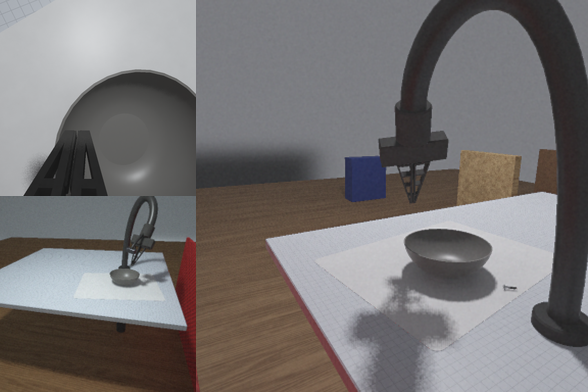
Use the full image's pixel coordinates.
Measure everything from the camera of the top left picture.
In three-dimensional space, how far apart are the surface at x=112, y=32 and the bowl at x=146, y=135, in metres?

0.166 m

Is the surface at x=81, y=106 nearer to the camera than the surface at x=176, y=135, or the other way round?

The surface at x=81, y=106

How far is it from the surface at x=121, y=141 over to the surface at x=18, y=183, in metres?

0.161 m

